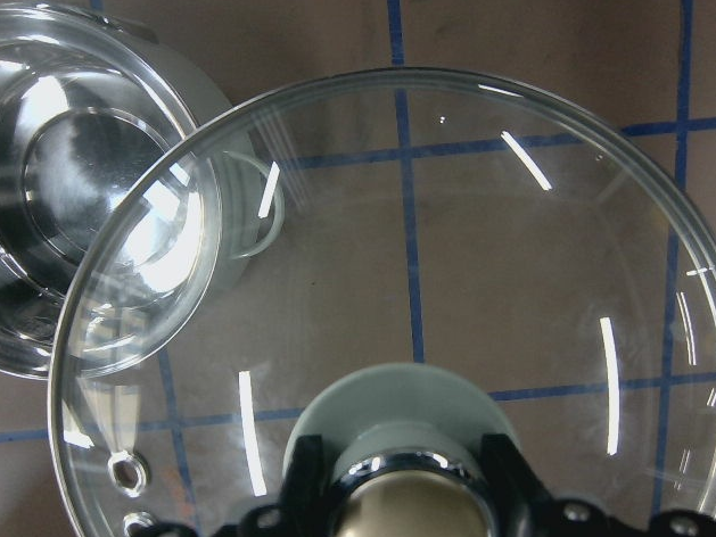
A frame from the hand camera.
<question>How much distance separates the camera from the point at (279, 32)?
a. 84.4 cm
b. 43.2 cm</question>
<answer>b. 43.2 cm</answer>
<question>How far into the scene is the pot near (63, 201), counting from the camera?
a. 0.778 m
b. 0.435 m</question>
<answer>b. 0.435 m</answer>
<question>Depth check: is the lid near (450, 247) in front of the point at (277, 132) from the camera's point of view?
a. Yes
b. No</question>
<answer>b. No</answer>
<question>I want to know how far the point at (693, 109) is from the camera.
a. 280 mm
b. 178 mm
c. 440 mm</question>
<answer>c. 440 mm</answer>
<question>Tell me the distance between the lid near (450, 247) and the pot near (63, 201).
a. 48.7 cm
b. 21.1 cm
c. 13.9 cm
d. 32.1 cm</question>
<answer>d. 32.1 cm</answer>
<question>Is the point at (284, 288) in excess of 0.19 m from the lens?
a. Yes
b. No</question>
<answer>a. Yes</answer>
